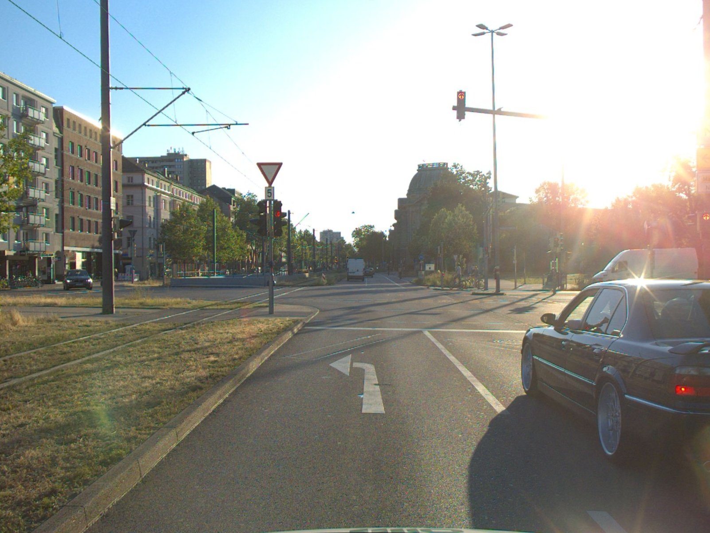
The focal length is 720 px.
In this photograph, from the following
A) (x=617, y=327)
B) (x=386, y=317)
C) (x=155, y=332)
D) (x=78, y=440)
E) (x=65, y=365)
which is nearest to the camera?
(x=78, y=440)

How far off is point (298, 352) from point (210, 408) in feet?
18.1

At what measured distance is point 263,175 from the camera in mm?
22982

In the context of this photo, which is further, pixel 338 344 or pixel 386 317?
pixel 386 317

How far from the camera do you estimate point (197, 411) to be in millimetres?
6928

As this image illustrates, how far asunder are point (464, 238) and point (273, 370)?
2384 inches

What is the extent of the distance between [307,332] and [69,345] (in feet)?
16.7

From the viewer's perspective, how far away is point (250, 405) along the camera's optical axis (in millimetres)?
7881

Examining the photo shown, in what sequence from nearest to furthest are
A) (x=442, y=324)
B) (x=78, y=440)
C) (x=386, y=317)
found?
1. (x=78, y=440)
2. (x=442, y=324)
3. (x=386, y=317)

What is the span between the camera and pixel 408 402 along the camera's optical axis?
26.4 ft

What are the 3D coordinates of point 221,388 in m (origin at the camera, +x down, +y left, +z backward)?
(1.34, 1.54, -8.28)

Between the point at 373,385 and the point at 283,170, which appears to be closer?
the point at 373,385

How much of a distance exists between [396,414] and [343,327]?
10.8 metres

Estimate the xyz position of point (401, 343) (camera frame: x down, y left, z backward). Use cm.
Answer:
(146, -93, -1435)

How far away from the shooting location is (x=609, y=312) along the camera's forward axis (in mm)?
6467

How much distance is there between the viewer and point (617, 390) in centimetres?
574

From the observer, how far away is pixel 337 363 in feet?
36.3

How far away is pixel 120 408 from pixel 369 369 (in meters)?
4.23

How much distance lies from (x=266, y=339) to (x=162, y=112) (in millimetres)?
12069

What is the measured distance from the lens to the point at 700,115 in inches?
890

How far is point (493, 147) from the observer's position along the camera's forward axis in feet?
134

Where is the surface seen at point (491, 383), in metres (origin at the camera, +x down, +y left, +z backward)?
(1.48, -1.82, -9.52)

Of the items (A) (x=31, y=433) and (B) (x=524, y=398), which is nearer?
(A) (x=31, y=433)
